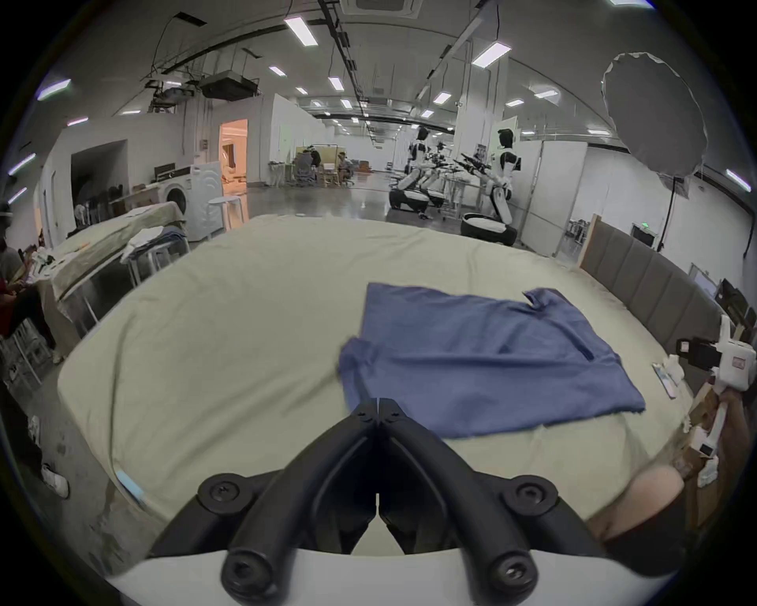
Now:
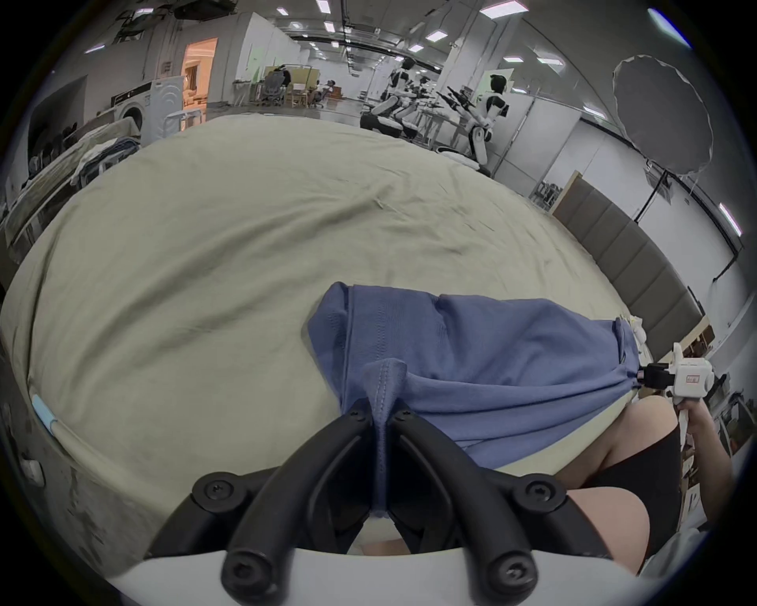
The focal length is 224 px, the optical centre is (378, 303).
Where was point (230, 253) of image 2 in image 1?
[278, 404]
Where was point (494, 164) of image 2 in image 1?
[520, 219]
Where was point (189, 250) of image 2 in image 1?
[248, 399]
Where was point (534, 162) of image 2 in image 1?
[556, 209]
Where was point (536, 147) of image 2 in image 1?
[555, 192]
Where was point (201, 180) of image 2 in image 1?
[247, 319]
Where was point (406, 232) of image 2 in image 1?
[411, 370]
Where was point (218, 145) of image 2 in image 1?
[257, 268]
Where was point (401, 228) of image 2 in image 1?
[407, 367]
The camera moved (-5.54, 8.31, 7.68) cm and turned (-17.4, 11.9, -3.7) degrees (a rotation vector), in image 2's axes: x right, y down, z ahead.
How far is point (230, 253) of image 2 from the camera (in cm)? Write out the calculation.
In image 1: (278, 404)
Lens distortion: too large to triangulate
Estimated depth ≈ 15.5 cm
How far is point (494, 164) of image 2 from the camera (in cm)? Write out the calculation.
In image 1: (520, 219)
Lens distortion: too large to triangulate
Estimated depth ≈ 289.5 cm
